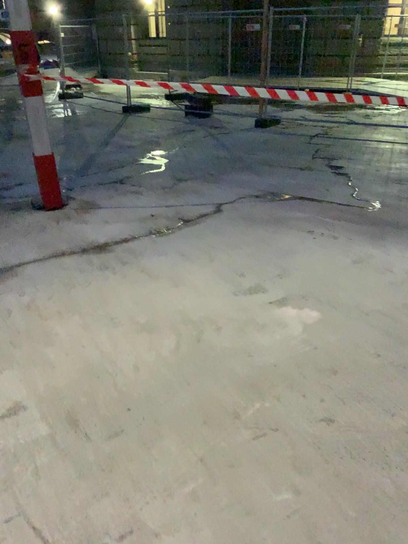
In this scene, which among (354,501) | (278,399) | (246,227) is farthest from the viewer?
(246,227)

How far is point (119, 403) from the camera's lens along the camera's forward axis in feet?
6.57

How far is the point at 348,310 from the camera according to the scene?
2713mm

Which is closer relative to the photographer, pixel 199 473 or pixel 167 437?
pixel 199 473

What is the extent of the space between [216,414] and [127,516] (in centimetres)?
56

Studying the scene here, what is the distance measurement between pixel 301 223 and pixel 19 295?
245 centimetres

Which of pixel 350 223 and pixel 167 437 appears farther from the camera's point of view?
pixel 350 223

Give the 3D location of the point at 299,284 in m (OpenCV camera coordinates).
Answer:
(0.64, 0.12, 3.01)

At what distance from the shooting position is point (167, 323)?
8.59 ft

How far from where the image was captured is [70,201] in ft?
14.9

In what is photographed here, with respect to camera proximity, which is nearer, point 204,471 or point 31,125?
point 204,471

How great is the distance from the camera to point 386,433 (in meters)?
1.85

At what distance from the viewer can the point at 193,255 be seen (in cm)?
346

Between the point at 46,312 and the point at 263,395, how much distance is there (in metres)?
1.40

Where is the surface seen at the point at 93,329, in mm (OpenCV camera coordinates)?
(-618, 357, 2543)

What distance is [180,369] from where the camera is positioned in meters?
2.23

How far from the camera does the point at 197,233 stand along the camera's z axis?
3.86m

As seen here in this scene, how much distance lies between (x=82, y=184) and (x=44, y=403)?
3.34 meters

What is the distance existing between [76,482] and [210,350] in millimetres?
950

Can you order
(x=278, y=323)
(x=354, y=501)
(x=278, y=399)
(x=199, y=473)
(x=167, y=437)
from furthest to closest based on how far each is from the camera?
1. (x=278, y=323)
2. (x=278, y=399)
3. (x=167, y=437)
4. (x=199, y=473)
5. (x=354, y=501)

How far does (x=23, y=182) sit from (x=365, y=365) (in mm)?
4003

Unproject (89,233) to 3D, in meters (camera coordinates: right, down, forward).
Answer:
(-0.96, -0.27, 3.81)

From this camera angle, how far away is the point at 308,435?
184 cm
